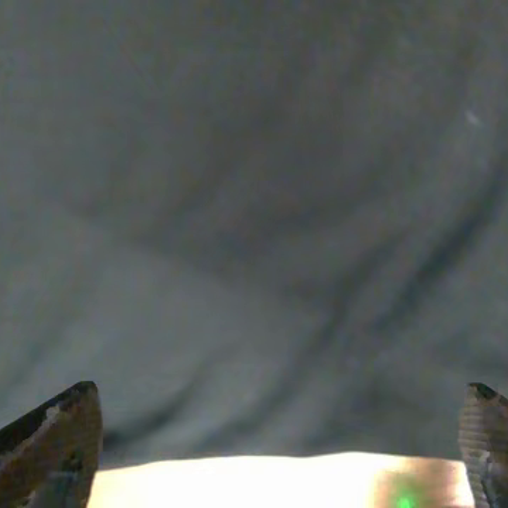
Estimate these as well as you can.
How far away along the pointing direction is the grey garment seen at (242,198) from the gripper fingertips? around 15 centimetres
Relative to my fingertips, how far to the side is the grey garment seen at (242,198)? left by 2 centimetres
